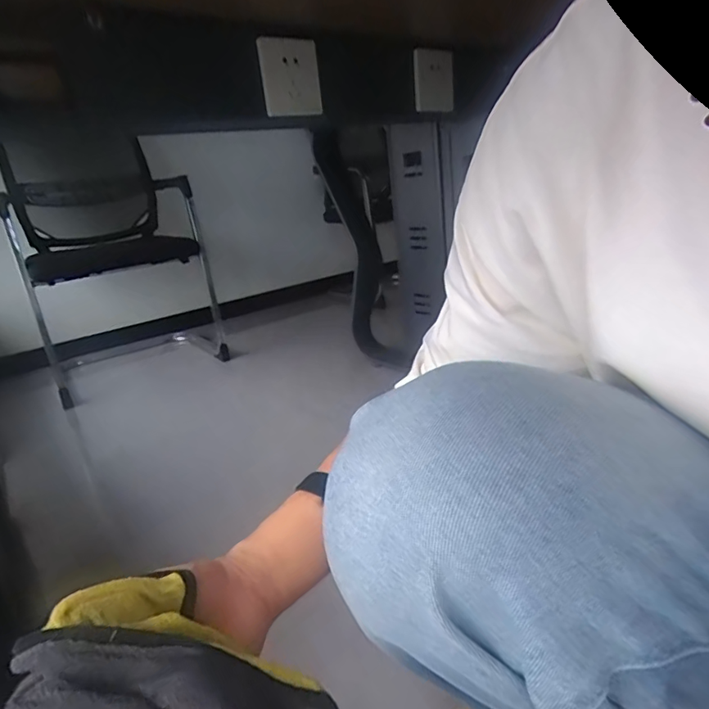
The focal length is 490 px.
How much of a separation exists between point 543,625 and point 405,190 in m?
1.230

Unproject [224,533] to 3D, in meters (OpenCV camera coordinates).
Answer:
(-0.613, 0.845, 2.310)

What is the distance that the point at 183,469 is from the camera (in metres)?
2.209

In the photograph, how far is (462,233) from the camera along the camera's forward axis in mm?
324

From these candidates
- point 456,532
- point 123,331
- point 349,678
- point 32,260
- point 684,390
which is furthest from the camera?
point 123,331

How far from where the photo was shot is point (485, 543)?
0.161m

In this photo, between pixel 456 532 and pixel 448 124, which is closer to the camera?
pixel 456 532

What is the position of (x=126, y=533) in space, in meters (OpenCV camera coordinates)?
(-0.945, 0.741, 2.028)

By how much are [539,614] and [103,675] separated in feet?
0.706

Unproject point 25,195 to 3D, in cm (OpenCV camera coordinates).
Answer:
(-112.7, -54.6, 167.7)

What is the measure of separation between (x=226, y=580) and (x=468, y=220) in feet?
0.950

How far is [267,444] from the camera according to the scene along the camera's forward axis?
2473mm

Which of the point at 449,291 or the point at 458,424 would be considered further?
the point at 449,291

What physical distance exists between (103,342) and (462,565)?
7.282ft

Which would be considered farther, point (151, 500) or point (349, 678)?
point (151, 500)

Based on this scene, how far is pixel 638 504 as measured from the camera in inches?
6.96

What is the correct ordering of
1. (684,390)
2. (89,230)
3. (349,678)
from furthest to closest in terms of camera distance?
(89,230), (349,678), (684,390)

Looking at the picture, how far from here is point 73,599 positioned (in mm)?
266

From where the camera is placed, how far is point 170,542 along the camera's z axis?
2.152 meters

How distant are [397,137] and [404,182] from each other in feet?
0.351

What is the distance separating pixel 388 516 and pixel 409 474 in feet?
0.059

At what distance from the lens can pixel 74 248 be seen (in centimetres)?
188.3

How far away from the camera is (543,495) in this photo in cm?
16.4
